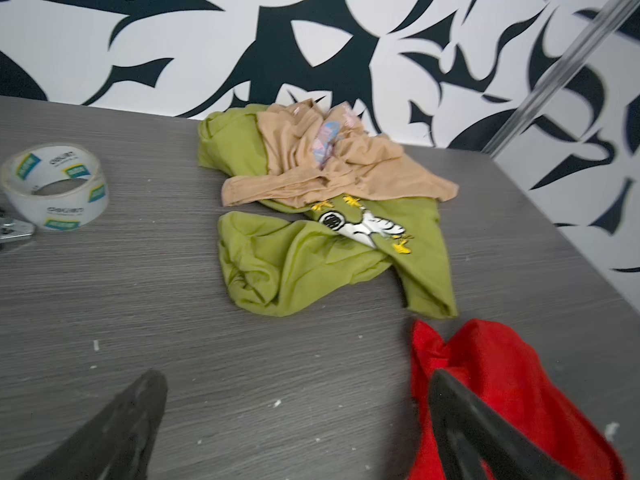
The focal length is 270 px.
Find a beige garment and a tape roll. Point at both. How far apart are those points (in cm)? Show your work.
Beige garment: at (368, 169), depth ~ 48.2 cm
Tape roll: at (46, 164), depth ~ 32.0 cm
Difference across the image ~ 42.6 cm
Depth difference = 48.2 - 32.0 = 16.2 cm
Total distance = sqrt(difference across the image**2 + depth difference**2) = sqrt(42.6**2 + 16.2**2) = 45.6 cm
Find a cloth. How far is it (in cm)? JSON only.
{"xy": [487, 357], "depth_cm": 28.8}
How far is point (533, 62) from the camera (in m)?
0.630
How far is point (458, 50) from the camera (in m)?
0.567
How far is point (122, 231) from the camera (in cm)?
32.7
